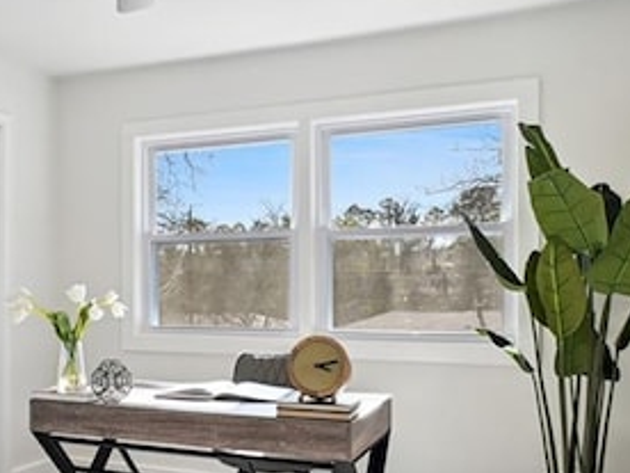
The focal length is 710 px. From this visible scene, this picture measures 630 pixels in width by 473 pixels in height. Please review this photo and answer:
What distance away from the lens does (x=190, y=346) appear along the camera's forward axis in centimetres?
410

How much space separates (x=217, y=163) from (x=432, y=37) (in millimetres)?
1388

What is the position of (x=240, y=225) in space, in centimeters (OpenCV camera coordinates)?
(-45, -6, 419)

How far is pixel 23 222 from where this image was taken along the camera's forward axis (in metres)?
4.18

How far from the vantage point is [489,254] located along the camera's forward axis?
3.22m

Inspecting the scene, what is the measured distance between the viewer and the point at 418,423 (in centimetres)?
365

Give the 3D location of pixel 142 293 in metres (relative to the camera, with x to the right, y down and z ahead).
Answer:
(-1.08, 0.36, 4.33)

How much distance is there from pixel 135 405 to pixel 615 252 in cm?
179

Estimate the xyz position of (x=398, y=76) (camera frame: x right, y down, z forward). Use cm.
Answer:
(41, -82, 386)

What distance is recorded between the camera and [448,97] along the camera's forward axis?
375 centimetres

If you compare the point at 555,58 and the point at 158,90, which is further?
the point at 158,90

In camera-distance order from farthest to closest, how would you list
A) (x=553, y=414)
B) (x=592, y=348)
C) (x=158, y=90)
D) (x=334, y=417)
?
(x=158, y=90)
(x=553, y=414)
(x=592, y=348)
(x=334, y=417)

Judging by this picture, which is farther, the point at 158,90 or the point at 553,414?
the point at 158,90

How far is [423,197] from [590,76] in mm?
941

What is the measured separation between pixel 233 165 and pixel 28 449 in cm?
212

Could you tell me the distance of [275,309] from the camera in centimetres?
406

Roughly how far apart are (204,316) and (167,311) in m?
0.26

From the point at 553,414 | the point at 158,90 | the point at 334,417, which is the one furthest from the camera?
the point at 158,90

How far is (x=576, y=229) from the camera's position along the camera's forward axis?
272 centimetres

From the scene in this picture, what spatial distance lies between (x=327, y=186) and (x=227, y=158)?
0.67m

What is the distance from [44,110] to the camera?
4417 millimetres

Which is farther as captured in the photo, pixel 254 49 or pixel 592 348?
pixel 254 49

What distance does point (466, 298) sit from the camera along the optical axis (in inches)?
147
